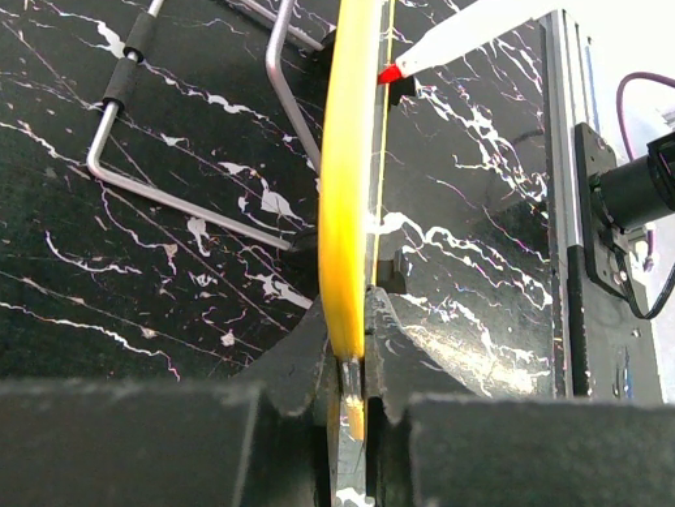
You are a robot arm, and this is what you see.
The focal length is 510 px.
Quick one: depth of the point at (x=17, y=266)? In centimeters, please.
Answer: 19.8 cm
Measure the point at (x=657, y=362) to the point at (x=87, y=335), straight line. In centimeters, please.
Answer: 49.7 cm
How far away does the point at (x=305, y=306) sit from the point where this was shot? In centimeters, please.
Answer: 26.9 cm
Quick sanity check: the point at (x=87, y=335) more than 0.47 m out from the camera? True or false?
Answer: false
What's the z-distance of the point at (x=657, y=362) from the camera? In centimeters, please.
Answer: 48.0 cm
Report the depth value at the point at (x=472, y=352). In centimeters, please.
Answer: 33.4 cm
